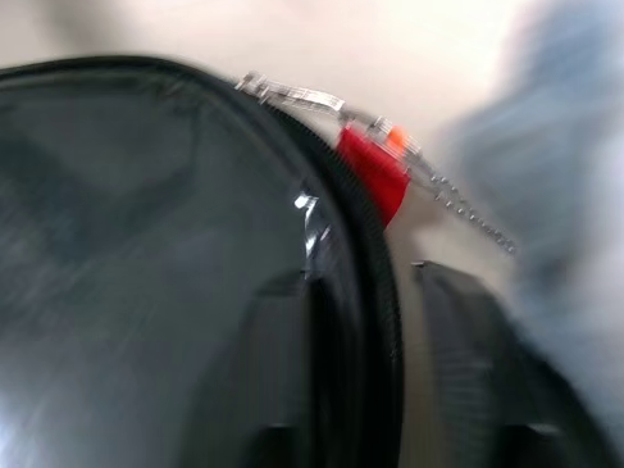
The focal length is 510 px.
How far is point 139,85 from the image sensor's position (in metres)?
0.13

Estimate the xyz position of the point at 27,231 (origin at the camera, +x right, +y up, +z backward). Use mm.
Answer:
(-70, 1, -123)

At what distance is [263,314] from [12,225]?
0.09 meters

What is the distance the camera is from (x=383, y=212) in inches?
4.16

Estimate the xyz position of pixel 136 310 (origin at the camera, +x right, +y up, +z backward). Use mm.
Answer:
(-36, -16, -104)

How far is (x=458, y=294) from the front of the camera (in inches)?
3.12

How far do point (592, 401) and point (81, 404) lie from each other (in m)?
0.09

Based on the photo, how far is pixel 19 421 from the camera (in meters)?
0.10

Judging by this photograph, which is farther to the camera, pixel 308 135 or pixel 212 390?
pixel 308 135

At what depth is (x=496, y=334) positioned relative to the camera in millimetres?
72

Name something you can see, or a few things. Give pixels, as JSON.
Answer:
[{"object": "fine chain", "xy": [449, 194]}]

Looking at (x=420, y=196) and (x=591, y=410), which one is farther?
(x=420, y=196)

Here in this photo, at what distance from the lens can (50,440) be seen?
0.10 meters

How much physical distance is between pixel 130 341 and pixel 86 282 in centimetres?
1.9

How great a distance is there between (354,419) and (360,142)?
57 millimetres

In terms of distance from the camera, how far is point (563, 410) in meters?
0.06

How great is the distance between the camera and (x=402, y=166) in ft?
0.36
